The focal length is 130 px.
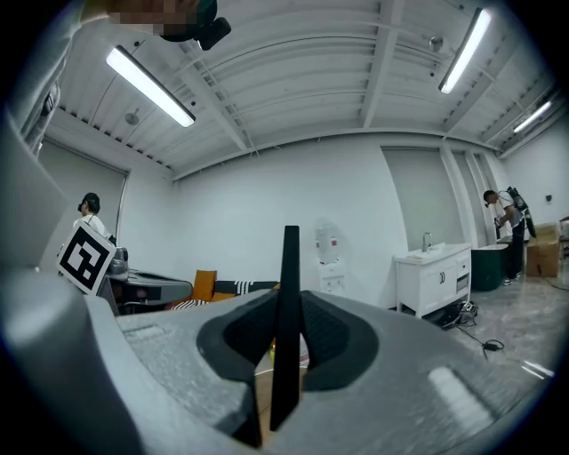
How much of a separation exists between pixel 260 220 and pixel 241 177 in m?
0.877

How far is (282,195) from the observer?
1.989 m

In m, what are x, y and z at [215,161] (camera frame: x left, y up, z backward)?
(1.333, 1.139, -2.219)

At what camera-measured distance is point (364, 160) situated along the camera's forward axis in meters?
1.808

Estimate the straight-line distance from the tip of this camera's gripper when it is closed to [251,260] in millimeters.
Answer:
1975

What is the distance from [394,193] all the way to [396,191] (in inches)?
5.17

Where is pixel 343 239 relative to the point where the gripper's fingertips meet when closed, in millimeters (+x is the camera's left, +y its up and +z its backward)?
(-765, -180, -1602)

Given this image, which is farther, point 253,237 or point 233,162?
point 233,162

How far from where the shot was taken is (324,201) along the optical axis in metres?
1.842

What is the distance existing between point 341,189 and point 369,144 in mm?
1000

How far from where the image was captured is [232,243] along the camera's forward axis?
6.692ft

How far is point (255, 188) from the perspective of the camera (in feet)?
6.908

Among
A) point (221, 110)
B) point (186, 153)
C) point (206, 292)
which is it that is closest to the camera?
point (221, 110)

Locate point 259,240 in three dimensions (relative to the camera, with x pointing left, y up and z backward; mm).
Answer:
(411, -272, -1956)

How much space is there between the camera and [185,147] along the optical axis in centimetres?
194.4

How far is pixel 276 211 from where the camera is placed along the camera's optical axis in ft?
6.458

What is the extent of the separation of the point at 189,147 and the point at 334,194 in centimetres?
266.4

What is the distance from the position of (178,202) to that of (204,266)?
63.00 inches

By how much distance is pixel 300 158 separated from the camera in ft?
6.661

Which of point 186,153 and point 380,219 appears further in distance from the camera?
point 186,153

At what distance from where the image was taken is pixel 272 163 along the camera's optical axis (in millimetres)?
2119

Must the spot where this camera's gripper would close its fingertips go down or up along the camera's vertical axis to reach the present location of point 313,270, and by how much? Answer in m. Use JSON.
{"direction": "down", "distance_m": 0.600}

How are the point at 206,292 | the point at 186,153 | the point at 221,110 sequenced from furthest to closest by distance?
the point at 186,153
the point at 206,292
the point at 221,110

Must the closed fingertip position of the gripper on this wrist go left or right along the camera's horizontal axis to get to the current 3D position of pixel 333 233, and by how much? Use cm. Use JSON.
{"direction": "right", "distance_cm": 56.6}

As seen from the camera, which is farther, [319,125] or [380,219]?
[319,125]

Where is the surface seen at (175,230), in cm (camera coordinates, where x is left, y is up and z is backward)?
(237.2, -18.3, -238.5)

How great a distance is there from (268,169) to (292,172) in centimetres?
41.4
